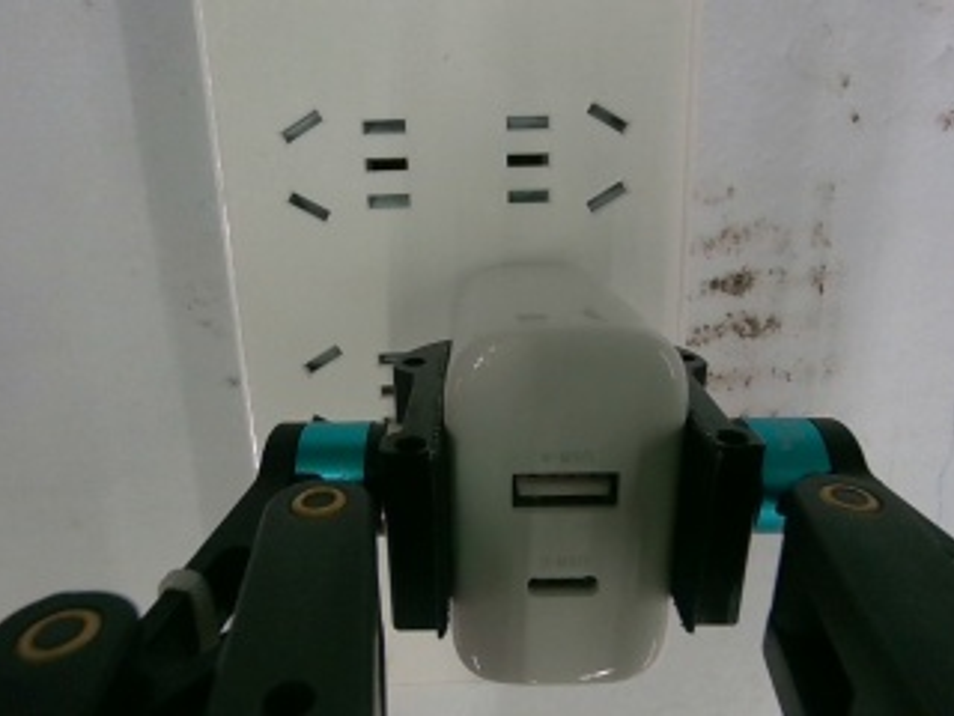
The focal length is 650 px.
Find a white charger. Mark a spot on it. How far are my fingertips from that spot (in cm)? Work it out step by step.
Where the fingertips would meet: pixel (527, 395), depth ~ 11.2 cm
White charger: pixel (567, 380), depth ~ 7.9 cm
Ahead = object depth - fingertip depth = 7.9 - 11.2 = -3.3 cm
Right of the fingertips ~ 0.2 cm
Down from the fingertips ~ -0.4 cm
Total distance = sqrt(ahead**2 + right**2 + down**2) = sqrt((-3.3)**2 + 0.2**2 + (-0.4)**2) = 3.3 cm
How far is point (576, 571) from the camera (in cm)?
8.6
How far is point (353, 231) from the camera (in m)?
0.12
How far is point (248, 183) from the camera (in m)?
0.12
